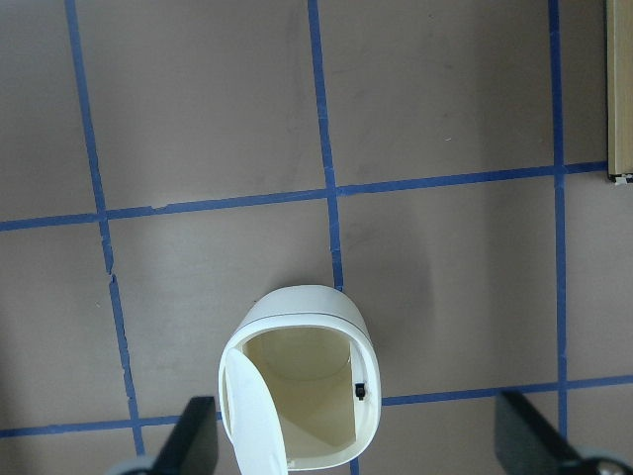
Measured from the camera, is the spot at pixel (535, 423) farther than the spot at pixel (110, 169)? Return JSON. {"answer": false}
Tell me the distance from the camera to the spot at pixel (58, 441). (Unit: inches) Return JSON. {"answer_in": 20.7}
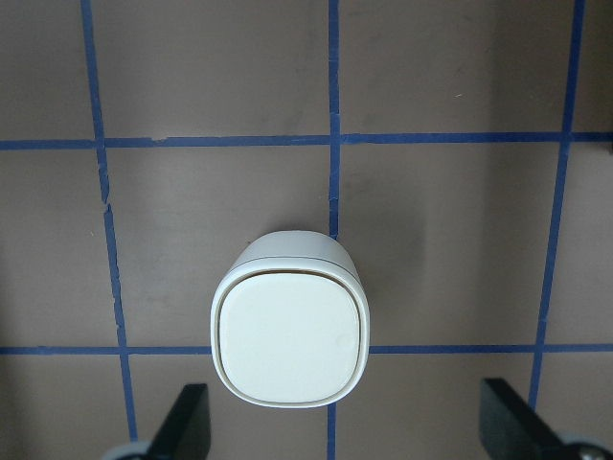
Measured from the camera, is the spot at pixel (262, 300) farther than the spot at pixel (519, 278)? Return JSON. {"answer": false}
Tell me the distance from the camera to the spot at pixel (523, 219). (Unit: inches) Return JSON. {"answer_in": 18.6}
